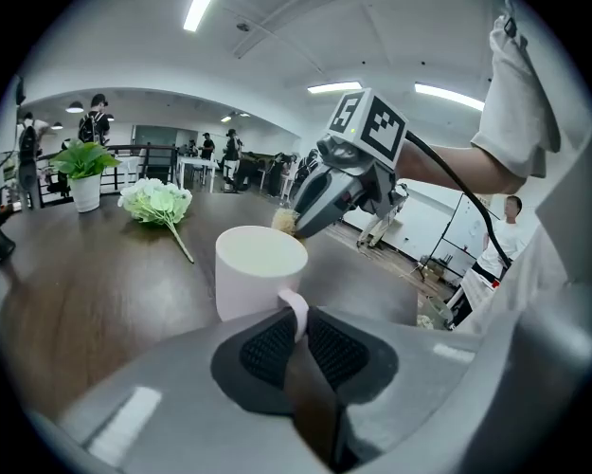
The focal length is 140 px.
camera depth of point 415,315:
0.21 m.
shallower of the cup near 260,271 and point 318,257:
The cup near 260,271.
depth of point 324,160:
0.19 m.
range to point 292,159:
3.87 m.
